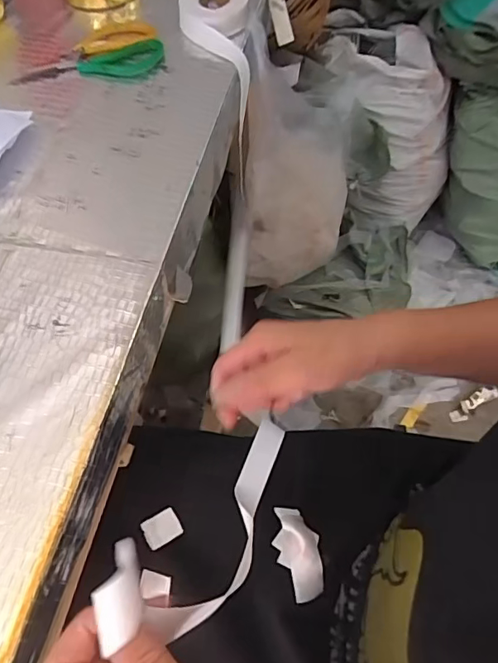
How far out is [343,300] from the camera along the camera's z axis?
39.73 inches

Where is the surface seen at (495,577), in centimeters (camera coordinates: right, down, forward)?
(12.6, 12.6, 26.7)

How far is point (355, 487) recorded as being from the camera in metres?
0.474

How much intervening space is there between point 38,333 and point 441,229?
127.3 cm

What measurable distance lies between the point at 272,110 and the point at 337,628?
67.2 cm

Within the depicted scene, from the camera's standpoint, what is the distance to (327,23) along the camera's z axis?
1.155 metres

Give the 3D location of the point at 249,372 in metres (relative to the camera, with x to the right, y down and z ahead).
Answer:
(-0.001, 0.029, 0.356)

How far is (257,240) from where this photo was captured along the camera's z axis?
2.875ft

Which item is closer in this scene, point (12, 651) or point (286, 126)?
point (12, 651)

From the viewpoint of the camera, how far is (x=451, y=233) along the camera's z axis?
55.59 inches

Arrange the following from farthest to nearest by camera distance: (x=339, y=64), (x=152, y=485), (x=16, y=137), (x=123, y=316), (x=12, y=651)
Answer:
(x=339, y=64), (x=16, y=137), (x=152, y=485), (x=123, y=316), (x=12, y=651)

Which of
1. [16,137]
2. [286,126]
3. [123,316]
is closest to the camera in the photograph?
[123,316]

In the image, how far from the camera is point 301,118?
2.748ft

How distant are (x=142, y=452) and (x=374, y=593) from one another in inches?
8.94

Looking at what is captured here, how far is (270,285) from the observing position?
0.991 meters

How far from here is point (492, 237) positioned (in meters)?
1.303

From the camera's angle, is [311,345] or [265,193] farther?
[265,193]

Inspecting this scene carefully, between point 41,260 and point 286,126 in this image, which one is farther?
point 286,126

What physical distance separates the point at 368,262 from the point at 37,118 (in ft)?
2.263

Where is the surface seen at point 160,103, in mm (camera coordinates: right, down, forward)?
(-104, -264, 563)

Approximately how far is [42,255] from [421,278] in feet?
3.485

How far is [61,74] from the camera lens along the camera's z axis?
587 millimetres

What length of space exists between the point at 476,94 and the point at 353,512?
1003mm
